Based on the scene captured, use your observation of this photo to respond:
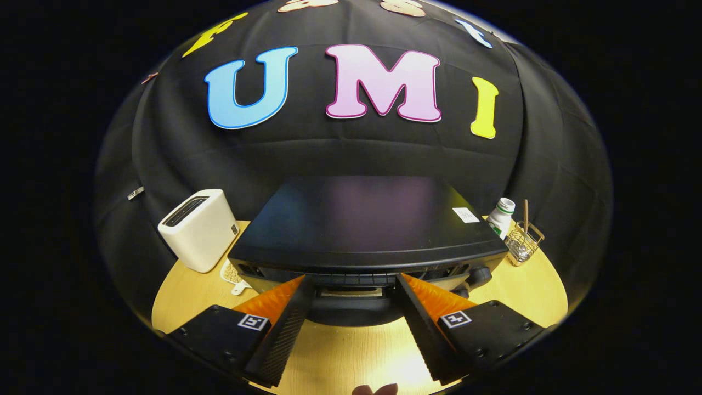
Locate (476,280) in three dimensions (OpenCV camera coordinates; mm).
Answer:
(151, 108, 169)

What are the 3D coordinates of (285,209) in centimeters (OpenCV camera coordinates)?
(-9.4, 0.7, 22.7)

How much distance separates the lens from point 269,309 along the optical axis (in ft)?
0.27

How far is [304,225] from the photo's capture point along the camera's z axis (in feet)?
0.65

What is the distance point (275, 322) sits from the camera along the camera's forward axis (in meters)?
0.07

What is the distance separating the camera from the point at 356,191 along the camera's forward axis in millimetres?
274

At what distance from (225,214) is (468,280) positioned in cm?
53.4

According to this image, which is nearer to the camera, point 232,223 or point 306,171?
point 232,223

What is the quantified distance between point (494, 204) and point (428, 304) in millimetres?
950

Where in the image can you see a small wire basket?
(524, 241)

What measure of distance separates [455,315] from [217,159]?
0.72 m

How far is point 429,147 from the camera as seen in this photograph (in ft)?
1.79

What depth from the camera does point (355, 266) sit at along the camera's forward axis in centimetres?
15.1

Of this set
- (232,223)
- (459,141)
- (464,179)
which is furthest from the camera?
(464,179)

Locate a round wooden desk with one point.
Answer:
(526,291)

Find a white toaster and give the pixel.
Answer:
(200, 229)

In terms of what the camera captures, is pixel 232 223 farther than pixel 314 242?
Yes

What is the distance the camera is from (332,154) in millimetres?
531

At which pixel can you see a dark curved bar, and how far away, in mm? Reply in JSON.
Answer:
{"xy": [351, 314], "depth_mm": 130}

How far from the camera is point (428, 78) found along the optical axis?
1.327 feet

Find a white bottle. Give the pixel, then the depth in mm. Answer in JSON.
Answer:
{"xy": [500, 215], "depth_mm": 261}

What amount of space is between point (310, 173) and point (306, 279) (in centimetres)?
47.2

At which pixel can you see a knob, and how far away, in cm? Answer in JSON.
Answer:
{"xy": [477, 275], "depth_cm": 16.8}
